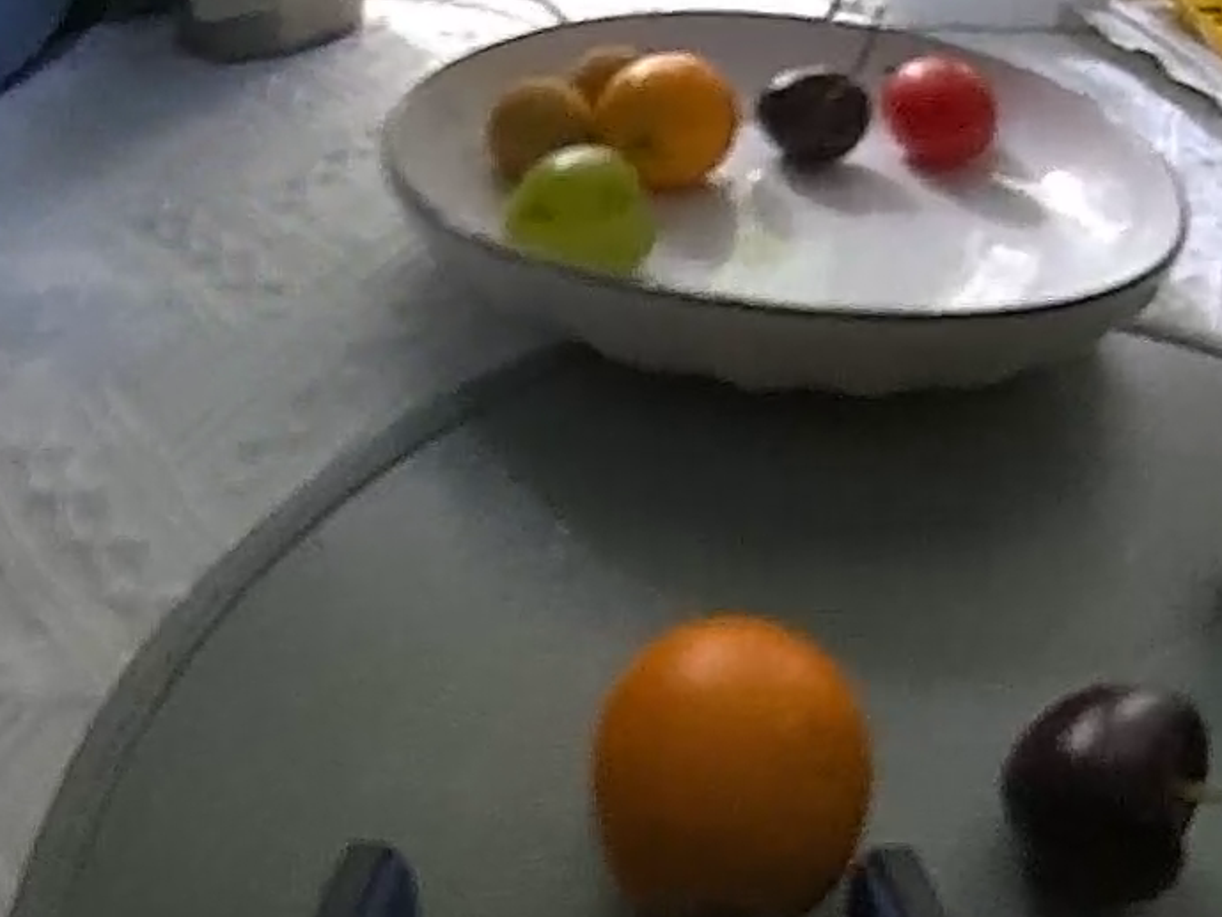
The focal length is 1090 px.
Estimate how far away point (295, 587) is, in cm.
16.5
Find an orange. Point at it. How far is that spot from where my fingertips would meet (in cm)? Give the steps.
Where the fingertips would meet: pixel (619, 888), depth ≈ 13.1 cm
Orange: pixel (733, 768), depth ≈ 11.1 cm
Ahead = object depth - fingertip depth = 11.1 - 13.1 = -2.0 cm
Right of the fingertips ≈ 1.2 cm
Down from the fingertips ≈ -1.8 cm
Distance = √(ahead² + right² + down²) = √((-2.0)² + 1.2² + (-1.8)²) = 2.9 cm
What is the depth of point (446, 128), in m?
0.231
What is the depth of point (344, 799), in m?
0.141
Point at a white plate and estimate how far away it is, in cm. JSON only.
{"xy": [1038, 215], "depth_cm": 23.8}
